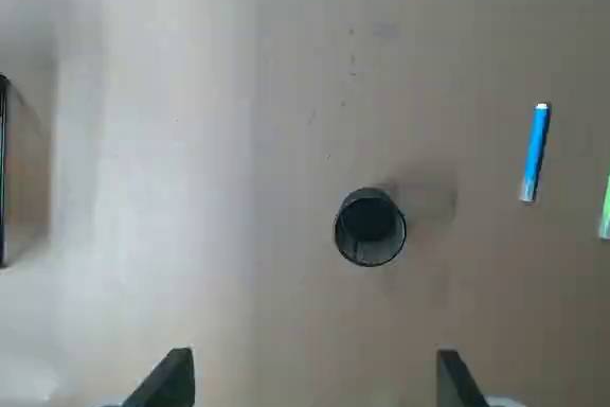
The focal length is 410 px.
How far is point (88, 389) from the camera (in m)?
0.678
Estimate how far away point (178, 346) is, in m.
0.654
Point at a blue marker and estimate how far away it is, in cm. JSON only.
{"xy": [540, 127], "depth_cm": 56.1}
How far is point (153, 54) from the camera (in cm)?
57.5
